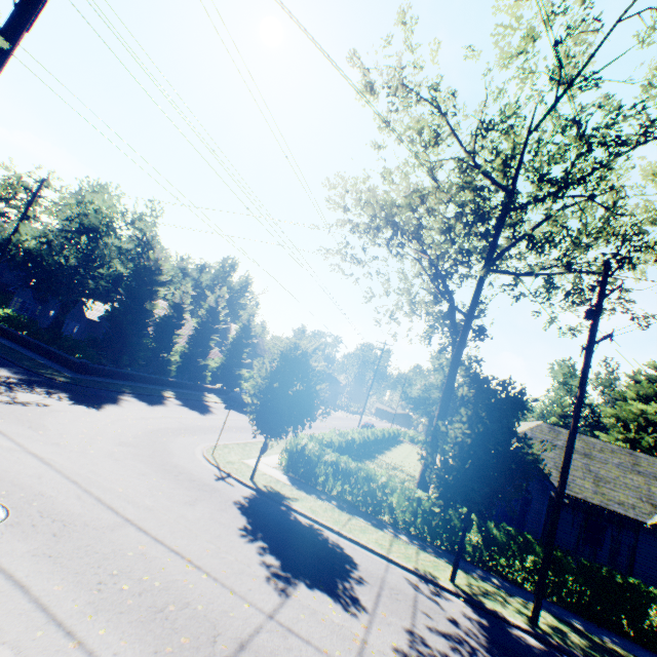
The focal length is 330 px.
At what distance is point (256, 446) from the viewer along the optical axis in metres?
19.3

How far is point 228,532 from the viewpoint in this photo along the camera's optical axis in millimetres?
9094

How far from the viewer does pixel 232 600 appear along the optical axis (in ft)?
21.7

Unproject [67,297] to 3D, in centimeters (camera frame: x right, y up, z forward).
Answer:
(-1978, 237, 2488)

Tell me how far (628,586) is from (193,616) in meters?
14.7

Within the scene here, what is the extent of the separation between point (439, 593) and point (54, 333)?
28.4 meters

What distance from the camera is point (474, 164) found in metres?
15.0

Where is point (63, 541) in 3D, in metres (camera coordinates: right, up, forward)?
(-5.33, -4.28, 6.60)

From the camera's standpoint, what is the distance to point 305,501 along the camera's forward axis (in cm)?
1320

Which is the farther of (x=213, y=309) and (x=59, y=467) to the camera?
(x=213, y=309)

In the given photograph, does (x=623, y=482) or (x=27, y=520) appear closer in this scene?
(x=27, y=520)

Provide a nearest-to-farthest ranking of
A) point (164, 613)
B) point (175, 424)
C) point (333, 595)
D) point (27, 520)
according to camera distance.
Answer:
point (164, 613)
point (27, 520)
point (333, 595)
point (175, 424)

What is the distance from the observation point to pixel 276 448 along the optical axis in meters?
20.6

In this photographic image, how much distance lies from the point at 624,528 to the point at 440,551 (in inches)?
586

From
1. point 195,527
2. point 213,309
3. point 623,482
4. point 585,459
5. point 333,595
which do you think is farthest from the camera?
point 213,309

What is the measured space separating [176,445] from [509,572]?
14.9 m

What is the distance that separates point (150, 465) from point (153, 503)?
278 centimetres

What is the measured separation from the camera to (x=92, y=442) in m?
11.8

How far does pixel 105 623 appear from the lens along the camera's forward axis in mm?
5160

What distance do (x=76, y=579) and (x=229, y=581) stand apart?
2.86 meters

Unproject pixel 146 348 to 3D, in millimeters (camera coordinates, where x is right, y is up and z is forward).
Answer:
(-14682, -1613, 26469)

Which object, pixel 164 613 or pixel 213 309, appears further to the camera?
pixel 213 309

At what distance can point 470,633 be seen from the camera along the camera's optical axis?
329 inches
